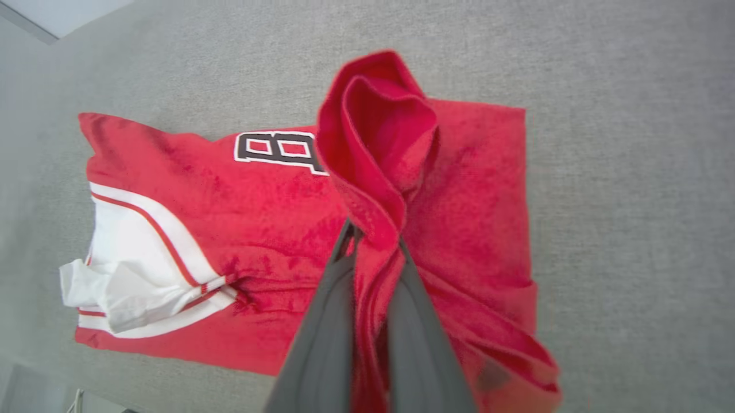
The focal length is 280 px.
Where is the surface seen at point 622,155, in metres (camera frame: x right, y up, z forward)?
(0.134, 0.025, 0.143)

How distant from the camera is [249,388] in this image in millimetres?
173

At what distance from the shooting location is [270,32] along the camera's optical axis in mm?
246

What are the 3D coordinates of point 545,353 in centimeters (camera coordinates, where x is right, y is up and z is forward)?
(8.2, -6.8, 12.5)

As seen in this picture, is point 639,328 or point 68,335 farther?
point 68,335

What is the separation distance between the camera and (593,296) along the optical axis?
0.436 feet

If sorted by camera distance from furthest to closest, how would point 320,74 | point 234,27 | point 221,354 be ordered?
point 234,27 → point 320,74 → point 221,354

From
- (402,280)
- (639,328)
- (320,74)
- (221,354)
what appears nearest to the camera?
(402,280)

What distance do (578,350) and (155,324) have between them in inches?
9.80

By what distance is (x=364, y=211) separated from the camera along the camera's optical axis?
0.287ft

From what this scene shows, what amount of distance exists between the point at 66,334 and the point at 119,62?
11.55 inches

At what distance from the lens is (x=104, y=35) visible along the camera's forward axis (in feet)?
1.22

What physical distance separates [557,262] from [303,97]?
0.19m

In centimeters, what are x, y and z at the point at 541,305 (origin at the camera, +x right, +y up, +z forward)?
(8.7, -5.1, 13.8)

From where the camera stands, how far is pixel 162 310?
17.5 cm

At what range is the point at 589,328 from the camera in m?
0.13

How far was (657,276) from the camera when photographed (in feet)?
0.42

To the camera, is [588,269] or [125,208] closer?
[588,269]

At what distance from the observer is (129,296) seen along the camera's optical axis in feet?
0.59

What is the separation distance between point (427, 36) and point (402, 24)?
0.079 feet

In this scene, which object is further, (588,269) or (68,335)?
(68,335)

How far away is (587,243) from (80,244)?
0.38 metres

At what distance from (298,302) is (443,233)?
93mm
